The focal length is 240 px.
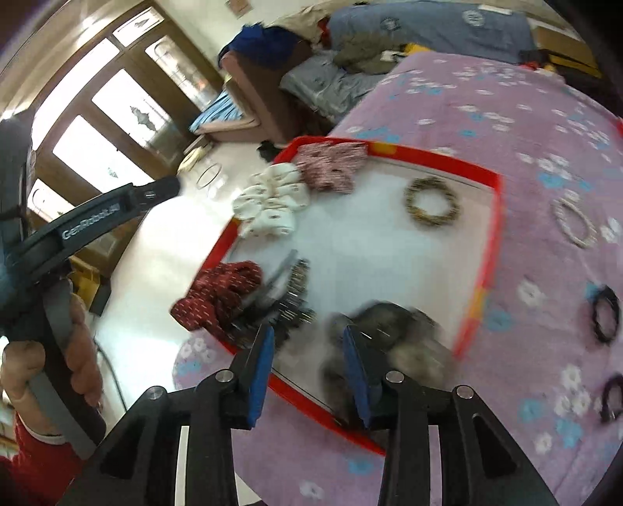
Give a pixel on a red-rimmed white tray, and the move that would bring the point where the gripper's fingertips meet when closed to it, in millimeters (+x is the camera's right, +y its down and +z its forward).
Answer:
(494,217), offset (171, -83, 38)

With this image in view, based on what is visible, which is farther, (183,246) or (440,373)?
(183,246)

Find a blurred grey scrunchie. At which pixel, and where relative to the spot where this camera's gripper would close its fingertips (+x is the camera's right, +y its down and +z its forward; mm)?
(393, 330), offset (50, 0, 2)

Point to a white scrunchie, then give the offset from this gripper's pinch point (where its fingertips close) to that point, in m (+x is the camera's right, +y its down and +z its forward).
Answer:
(268, 206), offset (-0.043, -0.105, 0.124)

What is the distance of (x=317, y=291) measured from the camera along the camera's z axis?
21.9cm

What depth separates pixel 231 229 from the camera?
0.905 feet

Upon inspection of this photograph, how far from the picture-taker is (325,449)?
158 millimetres

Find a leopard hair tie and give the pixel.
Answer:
(432, 202)

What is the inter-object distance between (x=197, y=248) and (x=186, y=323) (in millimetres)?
1741

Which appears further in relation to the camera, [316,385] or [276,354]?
[276,354]

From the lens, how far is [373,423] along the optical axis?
0.06 m

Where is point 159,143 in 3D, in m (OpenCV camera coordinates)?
(-1.986, -1.689, 2.439)

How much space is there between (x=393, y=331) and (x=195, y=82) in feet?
12.45

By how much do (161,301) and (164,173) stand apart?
200.2 centimetres

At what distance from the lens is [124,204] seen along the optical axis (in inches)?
3.75

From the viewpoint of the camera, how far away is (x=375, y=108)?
0.32 metres

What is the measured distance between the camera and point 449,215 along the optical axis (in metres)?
0.19

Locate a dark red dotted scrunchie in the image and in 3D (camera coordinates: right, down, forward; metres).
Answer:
[218,291], at (-0.085, 0.022, 0.217)

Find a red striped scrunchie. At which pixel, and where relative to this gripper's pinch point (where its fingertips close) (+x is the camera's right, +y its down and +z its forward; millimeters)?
[331,165], offset (24, -146, 107)

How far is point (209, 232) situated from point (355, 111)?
167.3cm

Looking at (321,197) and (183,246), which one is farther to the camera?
(183,246)

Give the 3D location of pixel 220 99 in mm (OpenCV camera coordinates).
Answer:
(-1058, -2069, 2246)

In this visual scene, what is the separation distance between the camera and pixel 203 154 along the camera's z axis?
1.95 meters
